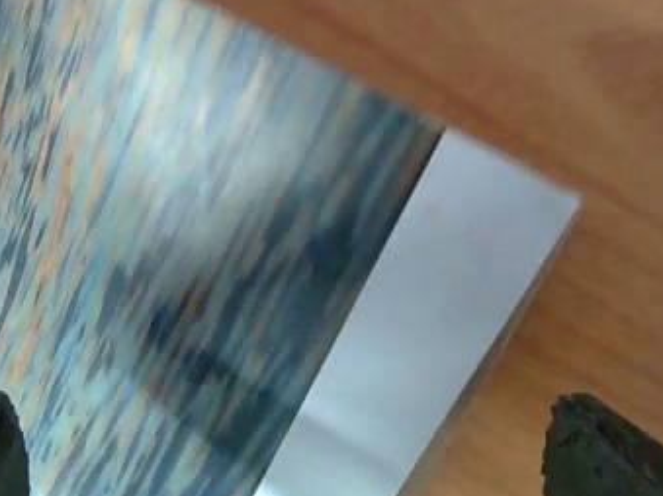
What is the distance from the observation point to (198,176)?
115 mm

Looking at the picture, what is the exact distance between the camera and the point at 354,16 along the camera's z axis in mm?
112

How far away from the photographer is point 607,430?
3.32 inches

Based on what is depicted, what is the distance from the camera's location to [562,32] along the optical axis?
108 mm

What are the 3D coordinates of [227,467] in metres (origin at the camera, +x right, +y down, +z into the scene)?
(-0.016, 0.033, 0.121)

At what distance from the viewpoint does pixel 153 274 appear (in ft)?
0.39

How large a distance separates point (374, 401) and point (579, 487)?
0.03 metres

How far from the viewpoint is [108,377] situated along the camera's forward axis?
0.12m

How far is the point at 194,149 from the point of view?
0.12 metres

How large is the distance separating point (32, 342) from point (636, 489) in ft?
0.30

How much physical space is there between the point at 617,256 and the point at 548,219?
0.036 feet

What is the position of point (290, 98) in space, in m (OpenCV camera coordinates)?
(-0.006, -0.022, 0.112)

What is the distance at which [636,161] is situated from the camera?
0.11m

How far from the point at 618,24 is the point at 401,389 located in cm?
6.0

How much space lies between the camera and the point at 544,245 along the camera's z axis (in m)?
0.11

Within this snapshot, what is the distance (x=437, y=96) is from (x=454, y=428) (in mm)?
49

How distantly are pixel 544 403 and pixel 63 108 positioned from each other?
8.5cm

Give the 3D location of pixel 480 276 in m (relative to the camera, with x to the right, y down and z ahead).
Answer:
(0.021, 0.004, 0.111)
